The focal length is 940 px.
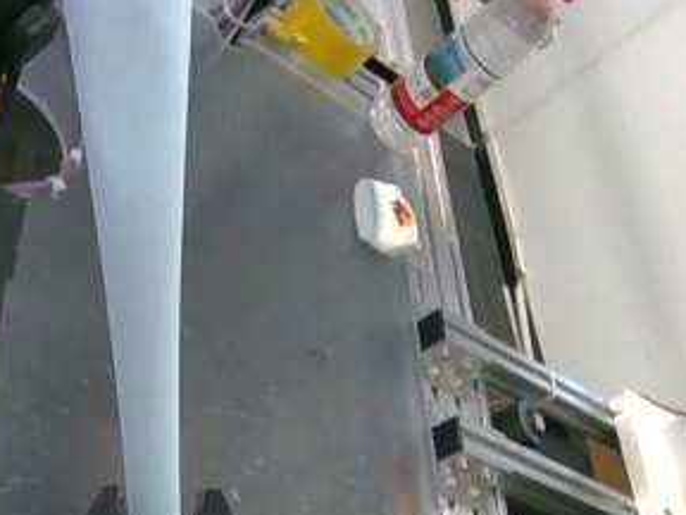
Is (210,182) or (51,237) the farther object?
(210,182)

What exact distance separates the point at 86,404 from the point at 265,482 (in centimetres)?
14.0

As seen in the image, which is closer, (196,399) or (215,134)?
(196,399)

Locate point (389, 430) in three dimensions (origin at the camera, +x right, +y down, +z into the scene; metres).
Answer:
(0.036, 0.137, 0.739)

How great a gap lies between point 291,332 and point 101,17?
2.114 feet

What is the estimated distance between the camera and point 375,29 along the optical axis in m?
1.01

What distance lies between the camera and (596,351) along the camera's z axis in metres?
2.57

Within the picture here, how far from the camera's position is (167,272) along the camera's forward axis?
0.293ft

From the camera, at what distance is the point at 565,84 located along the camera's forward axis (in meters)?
3.01

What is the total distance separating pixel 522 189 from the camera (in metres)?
2.99

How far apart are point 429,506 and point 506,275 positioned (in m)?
2.18

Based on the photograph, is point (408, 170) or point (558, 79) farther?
point (558, 79)

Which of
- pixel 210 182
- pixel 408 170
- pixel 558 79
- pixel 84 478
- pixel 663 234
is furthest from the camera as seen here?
pixel 558 79

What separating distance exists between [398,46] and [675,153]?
1.69 meters

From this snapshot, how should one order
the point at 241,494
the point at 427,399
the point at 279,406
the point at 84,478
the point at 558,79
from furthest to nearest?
the point at 558,79 > the point at 427,399 > the point at 279,406 > the point at 241,494 > the point at 84,478

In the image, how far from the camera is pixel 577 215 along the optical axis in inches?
109.80

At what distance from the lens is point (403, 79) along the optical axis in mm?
957

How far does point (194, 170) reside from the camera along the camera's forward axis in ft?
2.42

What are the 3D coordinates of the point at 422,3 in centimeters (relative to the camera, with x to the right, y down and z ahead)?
(10.1, -33.6, 133.8)

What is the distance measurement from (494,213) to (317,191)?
86.60 inches

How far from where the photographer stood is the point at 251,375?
0.66 metres

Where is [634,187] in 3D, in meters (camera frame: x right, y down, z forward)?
(0.768, -0.177, 2.674)

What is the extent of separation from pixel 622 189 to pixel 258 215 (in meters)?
2.10
